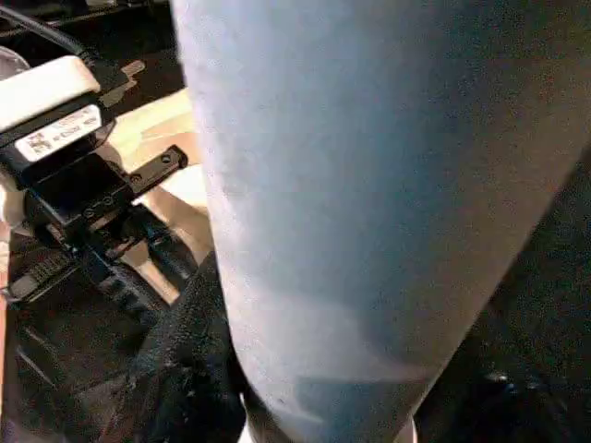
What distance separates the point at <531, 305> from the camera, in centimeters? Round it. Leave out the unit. 24
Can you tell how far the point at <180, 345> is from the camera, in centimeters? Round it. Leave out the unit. 8
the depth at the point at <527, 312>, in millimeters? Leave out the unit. 237
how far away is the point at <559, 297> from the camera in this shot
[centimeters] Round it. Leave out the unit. 24
